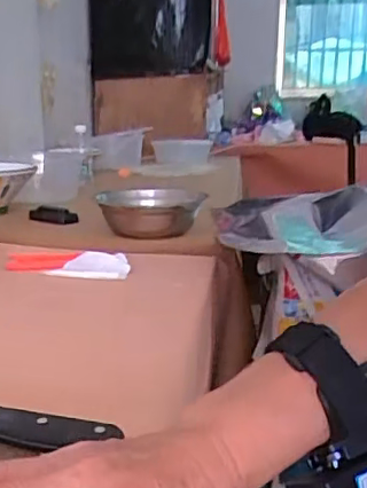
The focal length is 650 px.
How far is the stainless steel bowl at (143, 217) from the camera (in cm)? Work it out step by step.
Endpoints: (95, 198), (205, 198)
Actual span ≈ 20.2 cm
Span in pixels = 205 - 95 = 110 px
Distance from the camera = focal length × actual span / span in pixels = 650 × 20.2 / 110 = 119.4 cm
